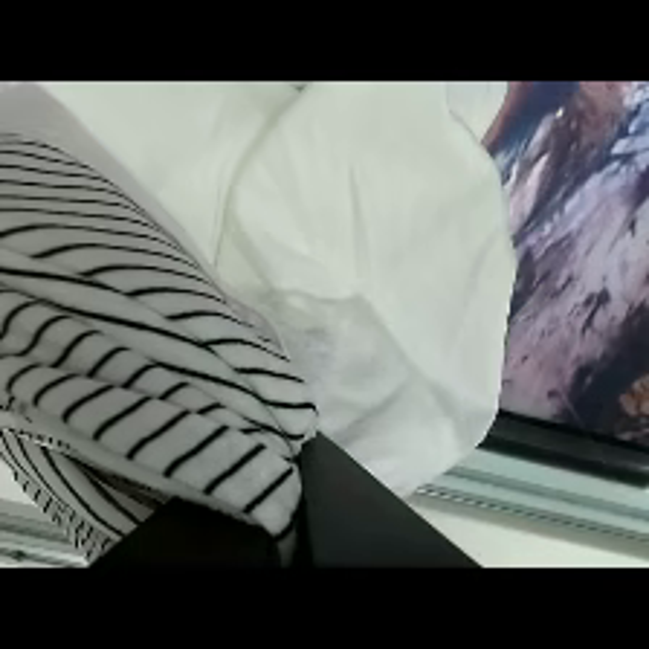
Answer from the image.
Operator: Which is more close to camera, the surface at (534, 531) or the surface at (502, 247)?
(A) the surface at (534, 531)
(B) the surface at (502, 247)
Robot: B
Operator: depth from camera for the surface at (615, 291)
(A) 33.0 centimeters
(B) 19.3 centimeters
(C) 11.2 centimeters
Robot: A
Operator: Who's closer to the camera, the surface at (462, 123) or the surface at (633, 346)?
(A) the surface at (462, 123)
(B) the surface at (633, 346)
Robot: A
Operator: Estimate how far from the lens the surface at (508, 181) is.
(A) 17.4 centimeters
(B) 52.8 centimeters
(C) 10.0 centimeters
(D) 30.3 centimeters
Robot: D
